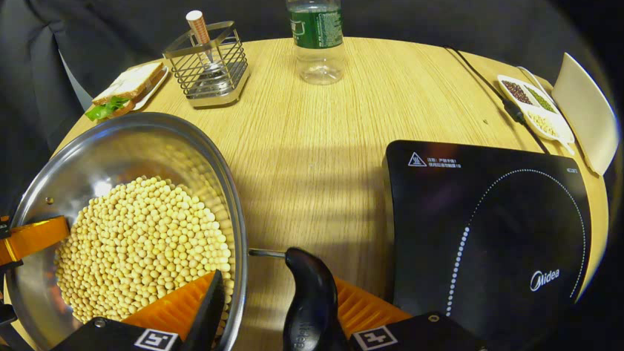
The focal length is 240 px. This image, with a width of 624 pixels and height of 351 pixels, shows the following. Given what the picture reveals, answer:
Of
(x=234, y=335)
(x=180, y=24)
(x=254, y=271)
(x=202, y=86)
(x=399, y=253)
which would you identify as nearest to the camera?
(x=234, y=335)

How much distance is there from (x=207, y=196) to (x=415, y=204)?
0.143m

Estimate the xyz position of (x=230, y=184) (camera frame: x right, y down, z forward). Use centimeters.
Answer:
(-4.0, 0.5, 11.2)

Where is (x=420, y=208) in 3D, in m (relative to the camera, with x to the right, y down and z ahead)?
(0.066, 0.022, 0.130)

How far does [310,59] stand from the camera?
261mm

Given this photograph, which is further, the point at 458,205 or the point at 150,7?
the point at 150,7

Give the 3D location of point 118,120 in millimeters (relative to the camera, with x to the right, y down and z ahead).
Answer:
(-155, -53, 142)

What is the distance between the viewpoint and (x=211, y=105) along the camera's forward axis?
26.1 centimetres

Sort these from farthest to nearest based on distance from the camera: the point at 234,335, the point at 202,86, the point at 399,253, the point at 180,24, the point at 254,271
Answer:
1. the point at 180,24
2. the point at 202,86
3. the point at 254,271
4. the point at 399,253
5. the point at 234,335

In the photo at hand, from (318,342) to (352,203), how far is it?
5.07 inches

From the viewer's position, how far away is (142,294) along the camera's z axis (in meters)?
0.122

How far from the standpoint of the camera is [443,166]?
14.7 cm

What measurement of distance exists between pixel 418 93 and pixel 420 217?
0.756ft

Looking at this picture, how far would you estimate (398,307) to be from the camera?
10.0cm

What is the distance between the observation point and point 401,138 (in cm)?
23.2

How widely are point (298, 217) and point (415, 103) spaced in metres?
0.214

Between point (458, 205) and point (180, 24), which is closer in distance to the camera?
point (458, 205)

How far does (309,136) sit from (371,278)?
6.21 inches

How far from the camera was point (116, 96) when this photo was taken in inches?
9.91

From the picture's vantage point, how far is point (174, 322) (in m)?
0.070

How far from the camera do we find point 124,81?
27.9cm

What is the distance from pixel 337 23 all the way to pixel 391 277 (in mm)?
282

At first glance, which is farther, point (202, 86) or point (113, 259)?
point (202, 86)
